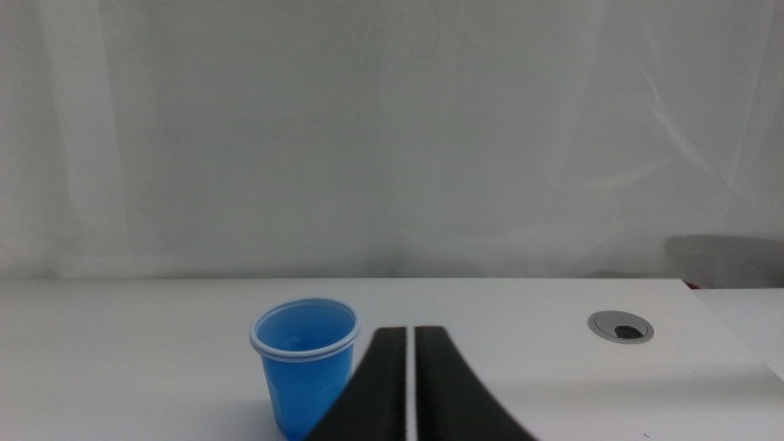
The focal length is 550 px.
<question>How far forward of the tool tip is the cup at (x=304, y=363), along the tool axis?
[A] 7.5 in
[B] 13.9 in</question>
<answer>A</answer>
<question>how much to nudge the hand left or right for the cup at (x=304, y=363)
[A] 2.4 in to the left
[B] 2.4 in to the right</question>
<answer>A</answer>
